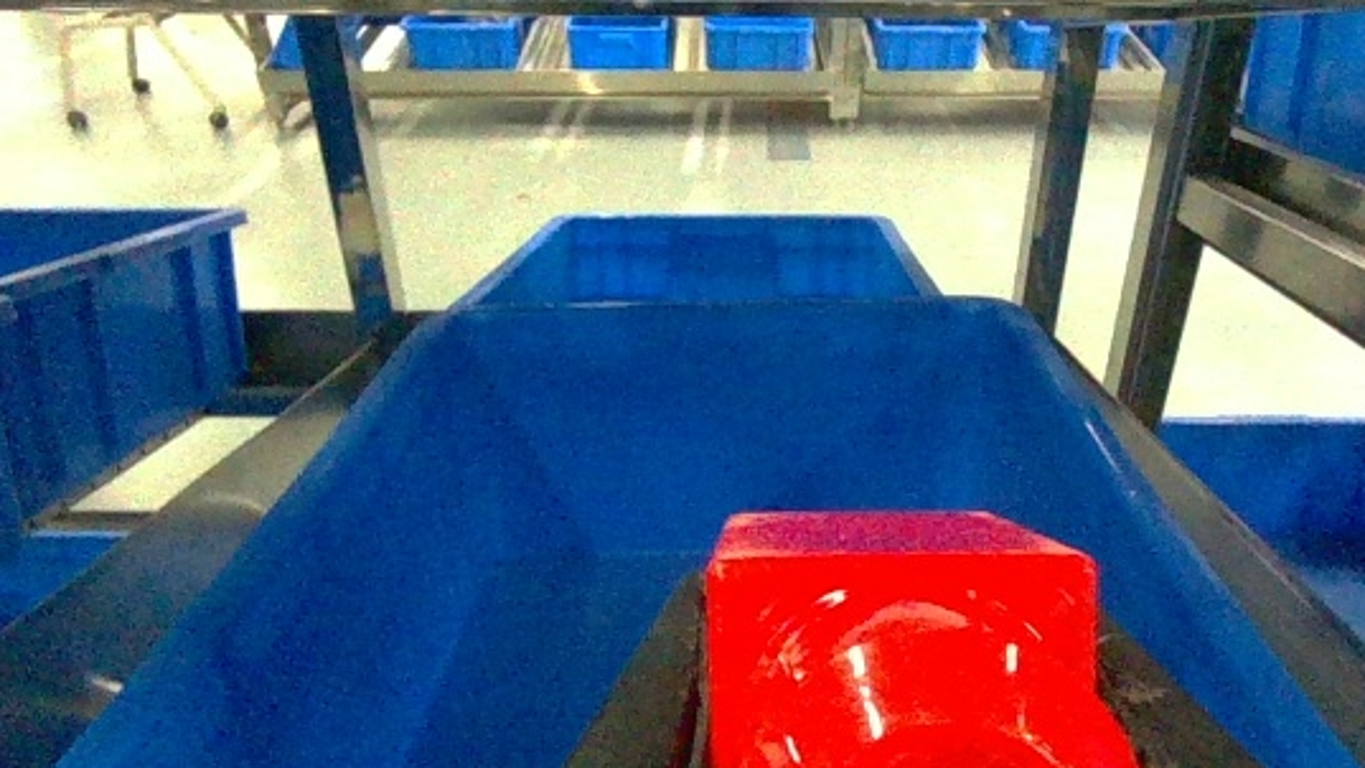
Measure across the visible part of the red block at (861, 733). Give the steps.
True size ≈ 2.9 cm
Opposite edges: (707, 733), (1124, 733)
Size in pixels = 1124 - 707 = 417 px
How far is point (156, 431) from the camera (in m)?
0.899
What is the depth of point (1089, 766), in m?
0.066
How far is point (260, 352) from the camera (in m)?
1.054
